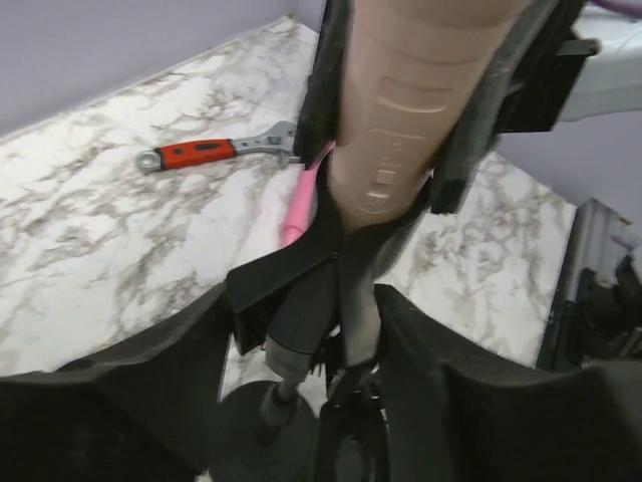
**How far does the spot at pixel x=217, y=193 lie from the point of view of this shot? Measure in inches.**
Around 20.7 inches.

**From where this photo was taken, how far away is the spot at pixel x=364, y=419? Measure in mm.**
Around 237 millimetres.

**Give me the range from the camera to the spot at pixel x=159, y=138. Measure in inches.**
Around 21.7 inches.

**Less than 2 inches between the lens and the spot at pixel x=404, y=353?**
No.

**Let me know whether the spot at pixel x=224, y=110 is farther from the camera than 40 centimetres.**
Yes.

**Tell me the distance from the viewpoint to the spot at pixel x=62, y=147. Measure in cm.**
Around 49.5 centimetres.

